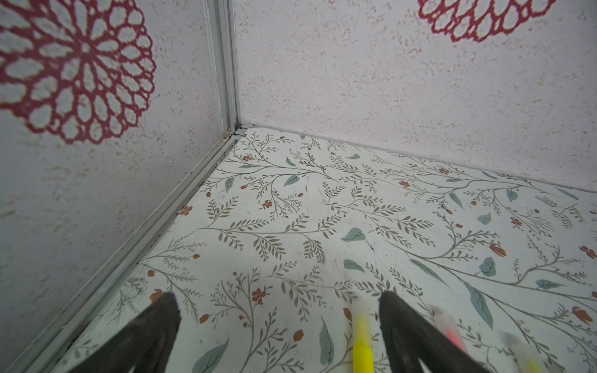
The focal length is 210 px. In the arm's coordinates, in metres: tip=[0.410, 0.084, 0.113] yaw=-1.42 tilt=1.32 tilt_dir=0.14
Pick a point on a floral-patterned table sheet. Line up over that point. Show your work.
Floral-patterned table sheet: pixel (313, 223)
Where the gripper would land: (275, 365)
Gap right in the picture: about 0.047 m
Gap up in the picture: about 0.135 m
Picture right, in the arm's axes = (cos(yaw), sin(yaw)) = (cos(-1.42), sin(-1.42)) = (0.150, -0.989)
Picture up, in the arm's axes = (-sin(yaw), cos(yaw)) = (0.989, 0.150)
Move = gap right * picture right + gap up * picture up = 0.047 * (0.150, -0.989) + 0.135 * (0.989, 0.150) = (0.141, -0.026) m
New position = tip + move = (0.410, 0.084) + (0.141, -0.026) = (0.551, 0.058) m
Distance to move = sqrt(0.141^2 + (-0.026)^2) = 0.143 m
Lined up to begin with (within 0.02 m)? 0.143 >= 0.02, so no
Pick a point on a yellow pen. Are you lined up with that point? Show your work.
Yellow pen: pixel (361, 325)
Where the gripper would land: (275, 365)
Gap right in the picture: about 0.076 m
Gap up in the picture: about 0.025 m
Picture right, in the arm's axes = (cos(yaw), sin(yaw)) = (cos(-1.42), sin(-1.42)) = (0.150, -0.989)
Picture up, in the arm's axes = (-sin(yaw), cos(yaw)) = (0.989, 0.150)
Move = gap right * picture right + gap up * picture up = 0.076 * (0.150, -0.989) + 0.025 * (0.989, 0.150) = (0.036, -0.071) m
New position = tip + move = (0.410, 0.084) + (0.036, -0.071) = (0.446, 0.013) m
Distance to move = sqrt(0.036^2 + (-0.071)^2) = 0.080 m
Lined up (within 0.02 m)? 0.080 >= 0.02, so no
